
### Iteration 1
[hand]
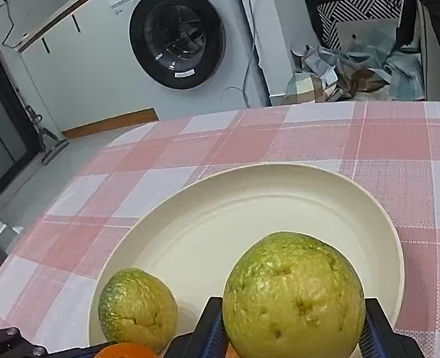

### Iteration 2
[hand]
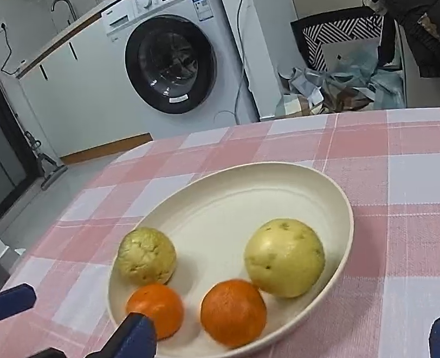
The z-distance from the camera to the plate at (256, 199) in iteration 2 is 11.4 inches.

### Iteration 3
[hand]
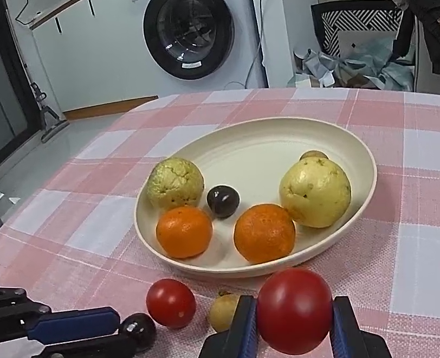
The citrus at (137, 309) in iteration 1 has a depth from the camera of 6.2 inches.

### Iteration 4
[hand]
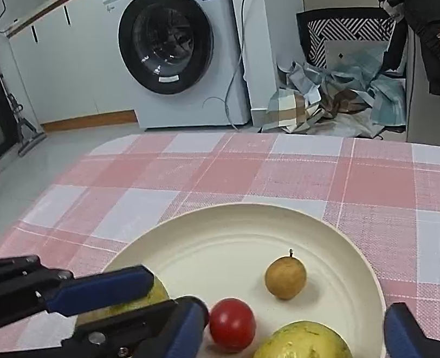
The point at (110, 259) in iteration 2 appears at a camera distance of 12.6 inches.
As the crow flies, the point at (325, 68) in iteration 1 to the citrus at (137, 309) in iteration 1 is 49.0 inches.
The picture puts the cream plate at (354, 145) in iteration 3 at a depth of 10.2 inches.
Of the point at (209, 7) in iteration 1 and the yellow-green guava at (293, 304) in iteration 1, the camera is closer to the yellow-green guava at (293, 304) in iteration 1.
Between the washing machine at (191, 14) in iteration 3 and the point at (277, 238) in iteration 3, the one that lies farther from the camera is the washing machine at (191, 14) in iteration 3.
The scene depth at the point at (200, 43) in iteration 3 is 59.1 inches.
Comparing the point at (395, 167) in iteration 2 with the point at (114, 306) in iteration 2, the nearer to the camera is the point at (114, 306) in iteration 2.
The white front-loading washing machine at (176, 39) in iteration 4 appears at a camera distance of 57.6 inches.
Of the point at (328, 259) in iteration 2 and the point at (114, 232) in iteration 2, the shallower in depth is the point at (328, 259) in iteration 2.
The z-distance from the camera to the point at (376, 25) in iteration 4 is 52.5 inches.
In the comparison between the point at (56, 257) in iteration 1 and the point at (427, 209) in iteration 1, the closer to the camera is the point at (427, 209) in iteration 1.
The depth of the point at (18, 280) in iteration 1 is 12.4 inches.
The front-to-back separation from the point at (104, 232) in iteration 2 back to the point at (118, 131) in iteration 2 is 60.5 inches.
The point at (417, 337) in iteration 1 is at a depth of 5.0 inches.
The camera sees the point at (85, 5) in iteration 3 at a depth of 64.1 inches.
